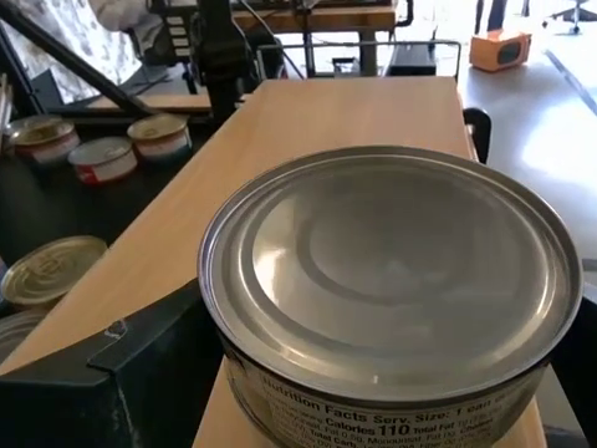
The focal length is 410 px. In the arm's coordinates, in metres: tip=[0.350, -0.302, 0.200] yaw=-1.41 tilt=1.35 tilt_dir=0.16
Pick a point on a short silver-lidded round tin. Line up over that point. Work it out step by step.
Short silver-lidded round tin: at (391, 268)
Going straight down, the gripper lands at: (390, 293)
Offset right in the image: about -0.002 m
Offset up in the image: about -0.010 m, after correcting for the viewing angle (in raw pixels, the point is above the landing spot)
Image right, in the arm's axes = (cos(yaw), sin(yaw)) = (cos(-1.41), sin(-1.41)) = (0.160, -0.987)
Image up, in the arm's axes = (-sin(yaw), cos(yaw)) = (0.987, 0.160)
Move = offset right * image right + offset up * image up = -0.002 * (0.160, -0.987) + (-0.010) * (0.987, 0.160) = (-0.010, 0.000) m
Target = tip + move = (0.350, -0.302) + (-0.010, 0.000) = (0.340, -0.302) m
Length of the move = sqrt((-0.010)^2 + 0.000^2) = 0.010 m
Lined up before moving (within 0.02 m)? 0.010 < 0.02, so yes
